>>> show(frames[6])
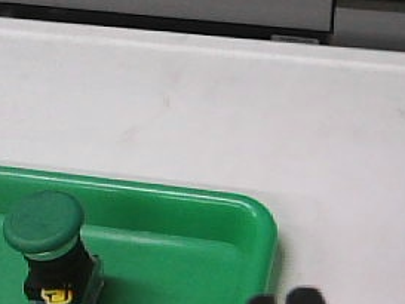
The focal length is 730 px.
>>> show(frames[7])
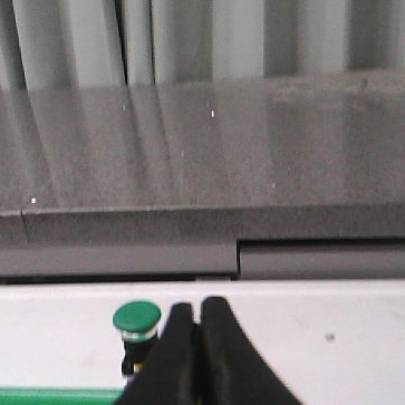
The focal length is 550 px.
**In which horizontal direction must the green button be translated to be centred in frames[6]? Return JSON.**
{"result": "right"}

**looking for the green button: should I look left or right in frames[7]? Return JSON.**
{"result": "left"}

